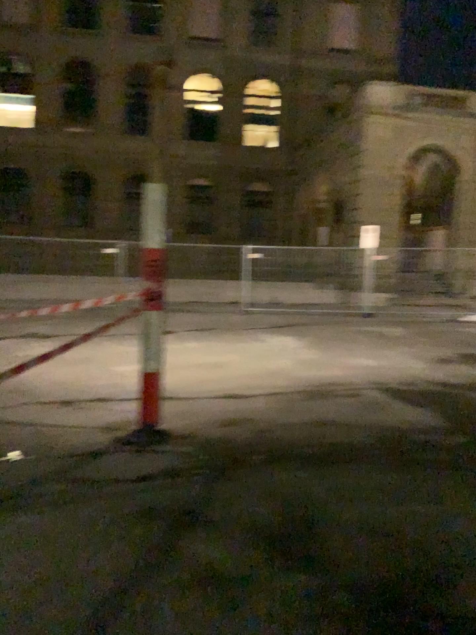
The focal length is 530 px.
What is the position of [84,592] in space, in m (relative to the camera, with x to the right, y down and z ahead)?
(-0.63, 1.17, 2.19)

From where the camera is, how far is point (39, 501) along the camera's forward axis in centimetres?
302

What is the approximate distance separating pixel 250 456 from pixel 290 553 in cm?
129

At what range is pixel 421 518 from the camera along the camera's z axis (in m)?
2.86

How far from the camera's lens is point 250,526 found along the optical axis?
2768 millimetres

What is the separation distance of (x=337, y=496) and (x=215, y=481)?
76 cm

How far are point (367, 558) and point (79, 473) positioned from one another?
1.88 m

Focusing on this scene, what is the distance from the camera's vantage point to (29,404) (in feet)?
15.8

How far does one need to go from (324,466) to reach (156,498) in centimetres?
120

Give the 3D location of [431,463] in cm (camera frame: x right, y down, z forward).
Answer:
(135, 107, 368)

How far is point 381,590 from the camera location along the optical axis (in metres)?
2.24

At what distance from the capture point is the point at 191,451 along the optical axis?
3.88 m

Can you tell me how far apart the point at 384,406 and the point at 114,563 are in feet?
10.5

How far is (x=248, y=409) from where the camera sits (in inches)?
195

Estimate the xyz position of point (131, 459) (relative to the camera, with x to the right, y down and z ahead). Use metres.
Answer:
(-0.74, 1.04, 3.69)

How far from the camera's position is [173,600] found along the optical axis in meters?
2.15

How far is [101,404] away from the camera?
497cm
